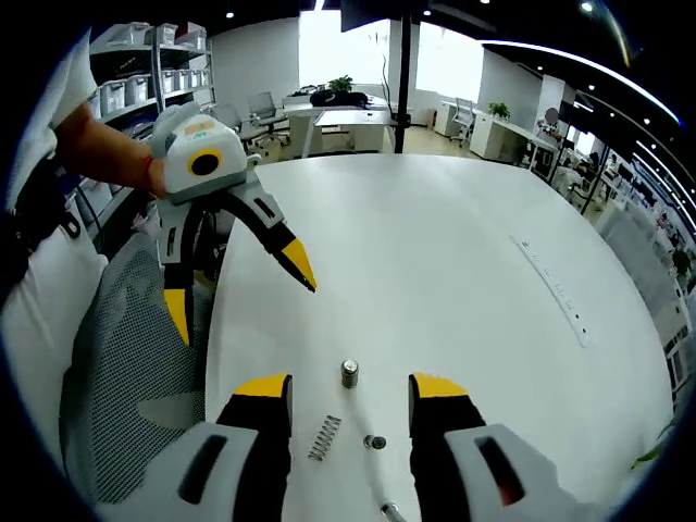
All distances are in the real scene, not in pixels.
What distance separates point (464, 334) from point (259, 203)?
0.286 m

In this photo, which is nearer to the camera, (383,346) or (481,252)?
(383,346)

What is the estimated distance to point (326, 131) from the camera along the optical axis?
3.649 m

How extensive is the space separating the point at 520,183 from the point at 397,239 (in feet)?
2.171

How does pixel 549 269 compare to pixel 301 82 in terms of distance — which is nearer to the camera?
pixel 549 269

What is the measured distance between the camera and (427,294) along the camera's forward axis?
0.313 meters

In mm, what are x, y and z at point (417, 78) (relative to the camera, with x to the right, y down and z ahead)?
(1299, -3836, 3279)

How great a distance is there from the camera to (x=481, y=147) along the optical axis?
9.645 feet

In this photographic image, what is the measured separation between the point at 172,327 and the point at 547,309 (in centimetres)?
57.4

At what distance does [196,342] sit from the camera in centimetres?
25.1

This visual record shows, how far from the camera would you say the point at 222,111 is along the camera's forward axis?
216.8 centimetres

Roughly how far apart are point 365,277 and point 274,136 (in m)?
4.106

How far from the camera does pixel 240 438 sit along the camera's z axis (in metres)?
0.051

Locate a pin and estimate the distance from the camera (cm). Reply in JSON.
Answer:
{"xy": [350, 372], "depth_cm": 19.2}

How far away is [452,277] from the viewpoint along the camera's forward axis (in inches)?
13.12

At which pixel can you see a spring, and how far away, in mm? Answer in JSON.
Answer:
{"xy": [323, 436], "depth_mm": 187}

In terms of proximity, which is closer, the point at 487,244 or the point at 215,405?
the point at 215,405

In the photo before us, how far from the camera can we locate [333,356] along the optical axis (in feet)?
0.824

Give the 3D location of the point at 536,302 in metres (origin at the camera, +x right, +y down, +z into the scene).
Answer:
(0.315, 0.056, 0.296)
